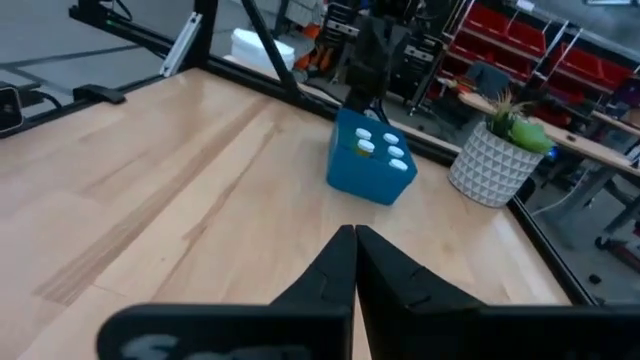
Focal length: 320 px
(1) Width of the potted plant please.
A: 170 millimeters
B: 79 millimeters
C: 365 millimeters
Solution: A: 170 millimeters
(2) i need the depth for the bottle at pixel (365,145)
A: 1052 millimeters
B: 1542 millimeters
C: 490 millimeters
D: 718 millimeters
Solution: C: 490 millimeters
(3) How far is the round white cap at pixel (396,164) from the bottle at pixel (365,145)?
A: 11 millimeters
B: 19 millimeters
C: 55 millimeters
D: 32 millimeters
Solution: C: 55 millimeters
